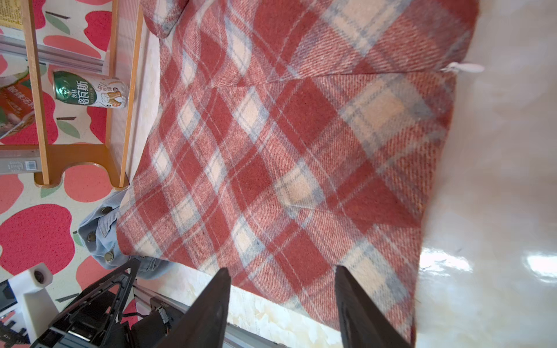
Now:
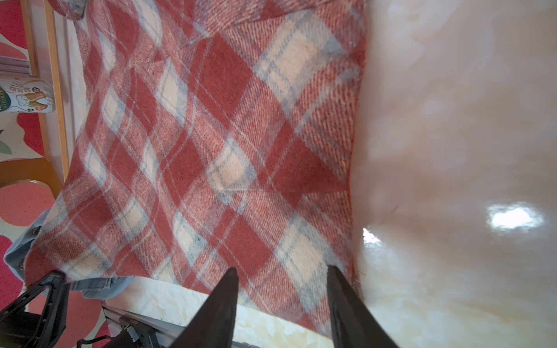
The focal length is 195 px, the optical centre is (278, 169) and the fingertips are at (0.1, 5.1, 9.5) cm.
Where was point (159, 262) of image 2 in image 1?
[205, 258]
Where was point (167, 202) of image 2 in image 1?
[231, 206]
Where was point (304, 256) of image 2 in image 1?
[365, 276]
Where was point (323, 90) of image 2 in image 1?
[410, 144]
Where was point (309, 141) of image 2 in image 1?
[390, 181]
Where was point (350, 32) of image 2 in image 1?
[440, 101]
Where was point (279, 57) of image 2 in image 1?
[365, 106]
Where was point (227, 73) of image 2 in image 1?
[312, 110]
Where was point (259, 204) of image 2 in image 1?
[325, 223]
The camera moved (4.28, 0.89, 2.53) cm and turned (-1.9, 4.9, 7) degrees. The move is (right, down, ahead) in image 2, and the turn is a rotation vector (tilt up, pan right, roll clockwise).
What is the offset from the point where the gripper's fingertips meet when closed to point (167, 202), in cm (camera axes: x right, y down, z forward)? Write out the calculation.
In image 1: (231, 206)
Lens distortion: small
With the camera's turn undone = (231, 206) rotated by (1.9, -4.9, -7) degrees = (218, 207)
Parallax in x = 218 - 167 = 51 px
Pixels from centre = 218 - 278 = -60 px
Depth = (focal length * move right - pixels from centre * move ahead) / parallax = (195 * 4.28 - (-60) * 2.53) / 51 = (834.6 - (-151.8)) / 51 = 986.4 / 51 = 19.3 cm
Right of the camera: about -11.0 cm
Down from the camera: about 3.1 cm
Offset = (right, down, depth) - fingertips = (-11.0, 3.1, 19.3) - (0.1, 5.1, 9.5) = (-11.1, -2.0, 9.8) cm
Between the fingers? no
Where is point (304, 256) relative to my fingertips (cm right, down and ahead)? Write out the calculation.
In image 1: (365, 276)
Lens distortion: small
With the camera's turn undone = (365, 276) rotated by (1.9, -4.9, -7) degrees = (356, 254)
Parallax in x = 356 - 304 = 52 px
Pixels from centre = 356 - 278 = 78 px
Depth = (focal length * move right - pixels from centre * move ahead) / parallax = (195 * 4.28 - 78 * 2.53) / 52 = (834.6 - 197.34) / 52 = 637.26 / 52 = 12.3 cm
Right of the camera: about 1.6 cm
Down from the camera: about 5.1 cm
Offset = (right, down, depth) - fingertips = (1.6, 5.1, 12.3) - (0.1, 5.1, 9.5) = (1.5, 0.0, 2.8) cm
Between the fingers? no
